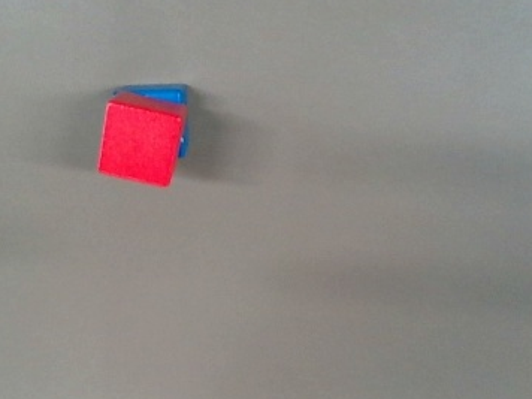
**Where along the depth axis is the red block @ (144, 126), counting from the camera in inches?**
~15in.

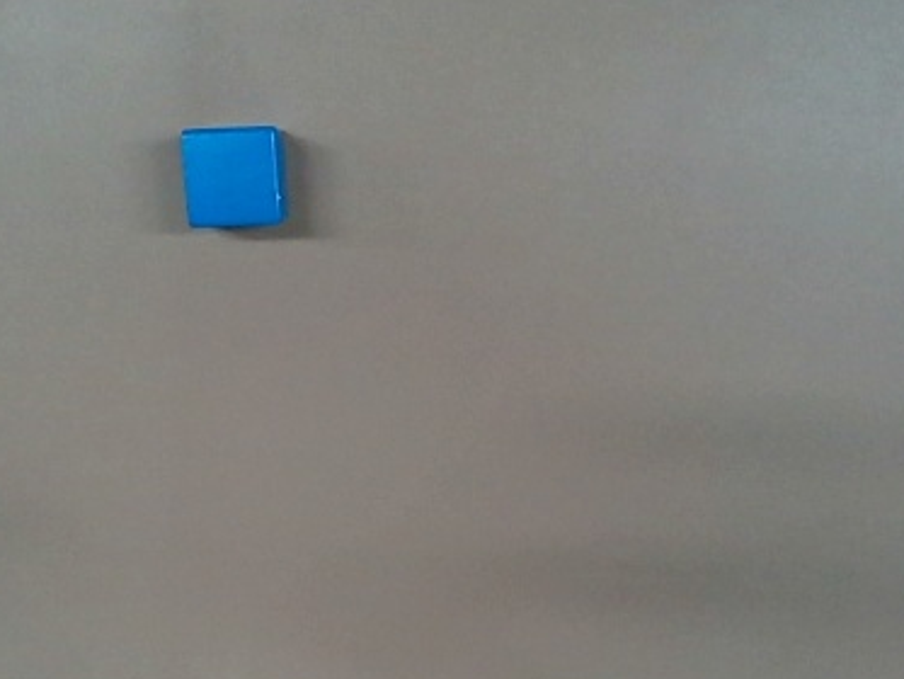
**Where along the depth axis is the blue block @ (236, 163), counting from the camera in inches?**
~19in.

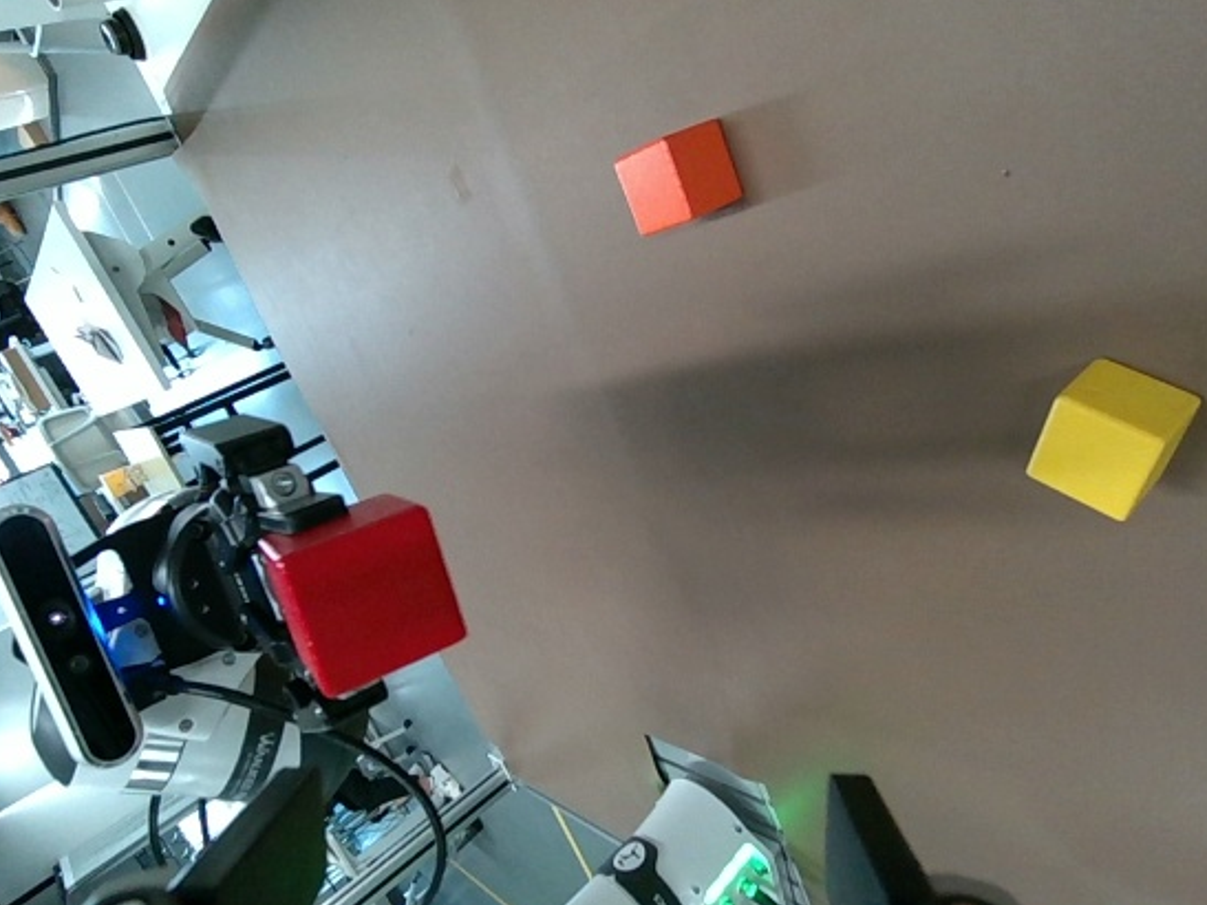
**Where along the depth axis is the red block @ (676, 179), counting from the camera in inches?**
~20in.

